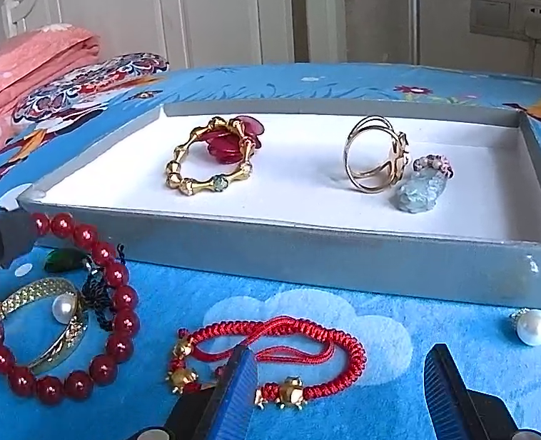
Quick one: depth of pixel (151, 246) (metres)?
I'd estimate 0.207 m.
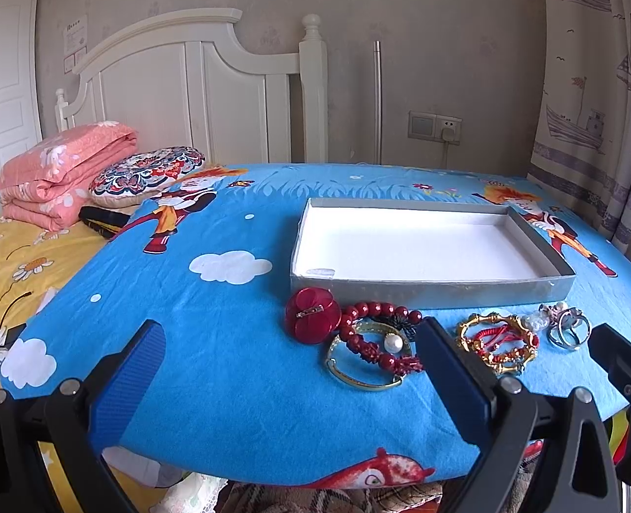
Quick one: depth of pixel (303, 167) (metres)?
I'd estimate 0.584 m.
